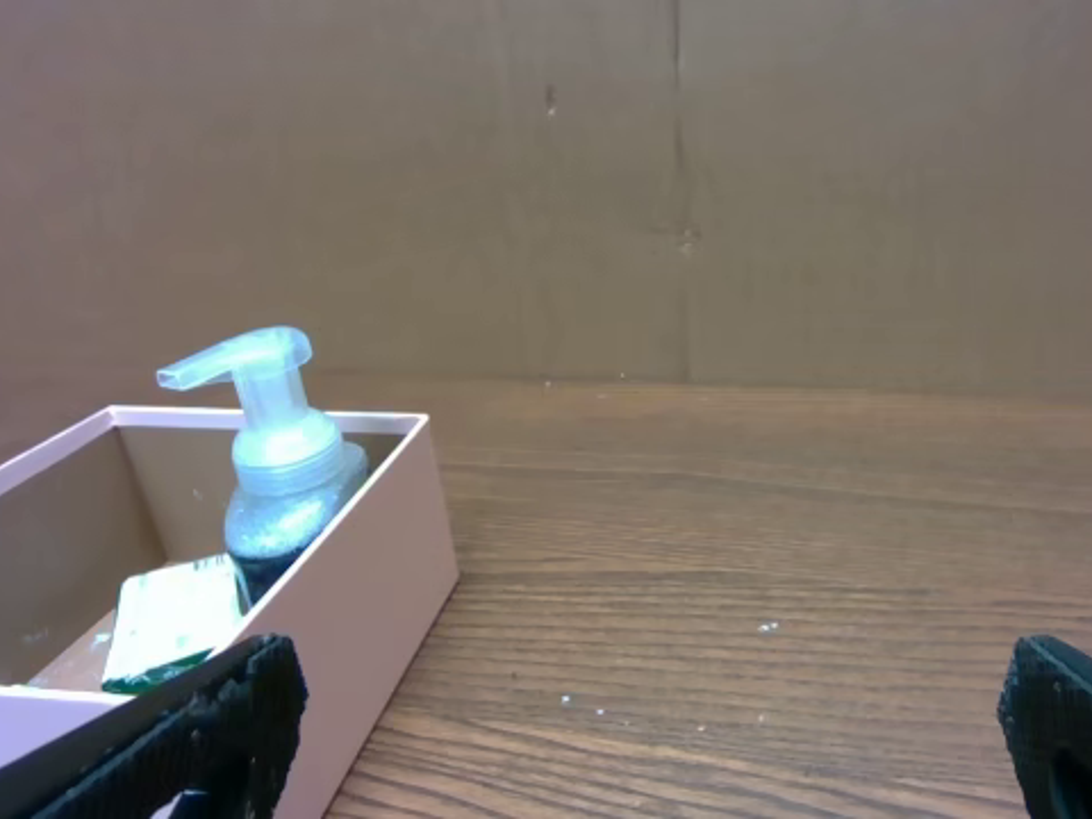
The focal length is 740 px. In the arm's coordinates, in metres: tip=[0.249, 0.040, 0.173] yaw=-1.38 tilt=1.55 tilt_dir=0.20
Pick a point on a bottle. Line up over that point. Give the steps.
Bottle: pixel (296, 465)
Going straight down, the gripper lands: below the picture
Gap right in the picture ≈ -0.145 m
Gap up in the picture ≈ 0.187 m
Picture right, in the arm's axes = (cos(yaw), sin(yaw)) = (cos(-1.38), sin(-1.38)) = (0.190, -0.982)
Picture up, in the arm's axes = (-sin(yaw), cos(yaw)) = (0.982, 0.190)
Move = gap right × picture right + gap up × picture up = -0.145 × (0.190, -0.982) + 0.187 × (0.982, 0.190) = (0.156, 0.178) m
Goal = tip + move = (0.249, 0.040) + (0.156, 0.178) = (0.405, 0.218) m
Length of the move = √(0.156² + 0.178²) = 0.237 m
Already lined up (within 0.02 m)? 0.237 ≥ 0.02, so no
